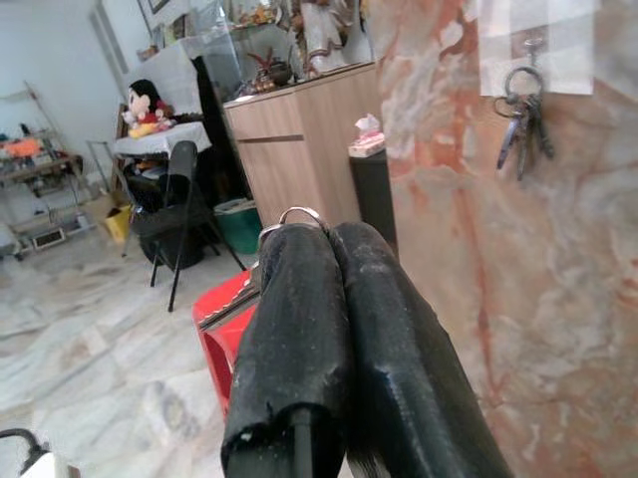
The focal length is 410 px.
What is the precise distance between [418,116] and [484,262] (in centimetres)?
20.2

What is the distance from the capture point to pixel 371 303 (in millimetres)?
63

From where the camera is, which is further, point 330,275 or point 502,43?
point 502,43

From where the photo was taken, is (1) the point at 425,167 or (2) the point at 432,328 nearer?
(2) the point at 432,328

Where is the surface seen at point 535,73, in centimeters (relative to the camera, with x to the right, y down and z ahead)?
(19.8, -14.3, 36.0)

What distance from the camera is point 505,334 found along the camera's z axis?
1.694ft

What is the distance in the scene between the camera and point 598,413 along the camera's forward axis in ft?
1.484

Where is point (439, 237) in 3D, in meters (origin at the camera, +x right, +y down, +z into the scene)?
(0.168, 0.008, 0.550)

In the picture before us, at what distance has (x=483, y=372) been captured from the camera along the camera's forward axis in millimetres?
579

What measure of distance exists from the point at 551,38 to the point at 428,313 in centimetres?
37.6

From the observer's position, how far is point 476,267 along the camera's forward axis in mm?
516

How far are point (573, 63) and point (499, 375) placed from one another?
0.413 meters

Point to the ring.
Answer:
[296, 213]

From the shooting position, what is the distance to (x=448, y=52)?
1.410ft

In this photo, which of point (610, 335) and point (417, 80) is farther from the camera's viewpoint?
point (417, 80)

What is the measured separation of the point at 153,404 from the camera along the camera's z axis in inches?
54.75

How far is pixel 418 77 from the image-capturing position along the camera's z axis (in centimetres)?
47.7

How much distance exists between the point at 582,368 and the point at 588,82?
1.022 feet
